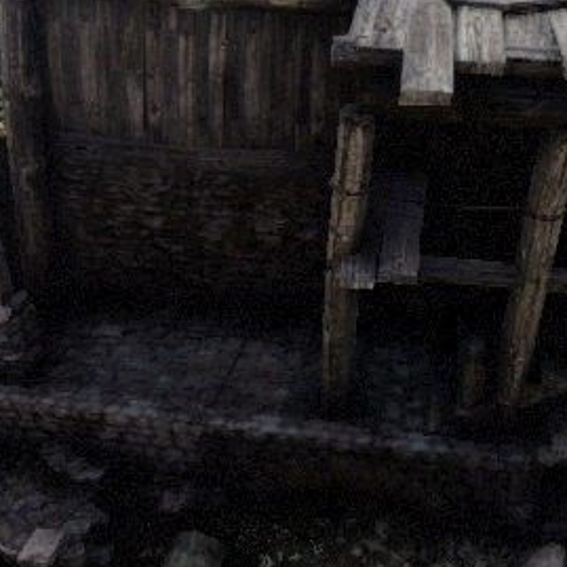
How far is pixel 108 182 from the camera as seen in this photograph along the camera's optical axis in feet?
36.0

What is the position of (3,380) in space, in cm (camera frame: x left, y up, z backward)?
(390, -130, -1069)

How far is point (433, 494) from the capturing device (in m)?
9.25

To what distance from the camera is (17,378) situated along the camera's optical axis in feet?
34.8

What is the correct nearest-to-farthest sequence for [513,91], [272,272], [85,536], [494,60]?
[494,60] → [513,91] → [85,536] → [272,272]

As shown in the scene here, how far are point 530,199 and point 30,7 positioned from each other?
725cm

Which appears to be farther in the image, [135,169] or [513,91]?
[135,169]

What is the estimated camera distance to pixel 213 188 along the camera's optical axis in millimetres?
10602

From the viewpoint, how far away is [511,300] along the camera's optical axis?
8.06m

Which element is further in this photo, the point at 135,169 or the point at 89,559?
the point at 135,169

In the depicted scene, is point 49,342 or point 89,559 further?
point 49,342

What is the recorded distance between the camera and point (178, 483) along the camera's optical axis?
10.3 m

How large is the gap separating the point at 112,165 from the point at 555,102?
688 centimetres

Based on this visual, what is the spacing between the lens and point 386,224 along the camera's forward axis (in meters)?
8.48

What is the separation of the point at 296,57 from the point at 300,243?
9.75ft

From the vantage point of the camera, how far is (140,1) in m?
9.22

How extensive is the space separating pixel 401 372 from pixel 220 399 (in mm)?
2695

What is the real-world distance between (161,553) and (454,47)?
755cm

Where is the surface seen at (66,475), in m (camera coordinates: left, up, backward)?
(2.80, -2.49, -10.03)

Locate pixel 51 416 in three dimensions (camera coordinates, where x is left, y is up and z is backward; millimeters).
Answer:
(3100, -1752, -10284)

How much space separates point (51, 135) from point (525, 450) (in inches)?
324

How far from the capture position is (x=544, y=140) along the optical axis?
22.7 ft

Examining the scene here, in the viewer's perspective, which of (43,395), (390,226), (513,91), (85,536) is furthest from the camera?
(43,395)
